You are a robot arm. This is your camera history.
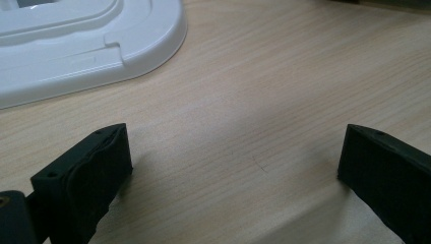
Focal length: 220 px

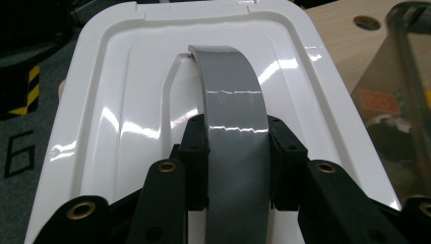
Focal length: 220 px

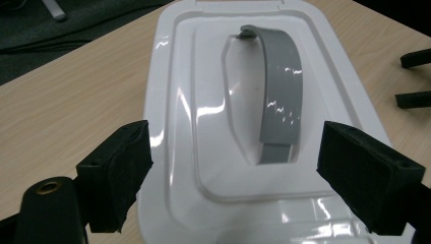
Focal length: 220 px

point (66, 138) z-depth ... 29.2 centimeters.
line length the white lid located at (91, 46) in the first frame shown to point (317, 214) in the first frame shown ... 14.2 centimeters.
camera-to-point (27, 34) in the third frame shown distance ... 132.1 centimeters.
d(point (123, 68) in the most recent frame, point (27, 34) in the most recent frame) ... 145.0 centimeters.
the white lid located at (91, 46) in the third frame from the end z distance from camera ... 12.2 centimeters.
